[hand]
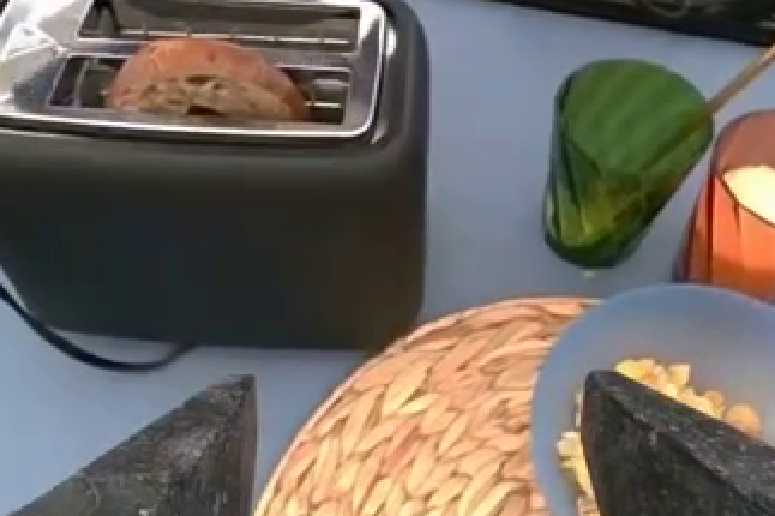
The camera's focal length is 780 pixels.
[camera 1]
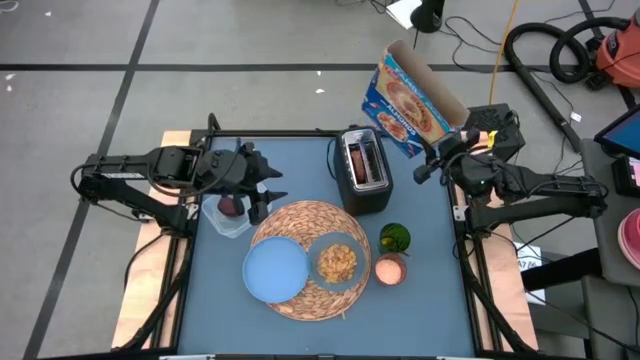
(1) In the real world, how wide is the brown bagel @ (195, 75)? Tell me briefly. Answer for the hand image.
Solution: 0.033 meters or so.
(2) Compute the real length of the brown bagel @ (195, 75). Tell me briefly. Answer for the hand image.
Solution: 0.078 meters or so.
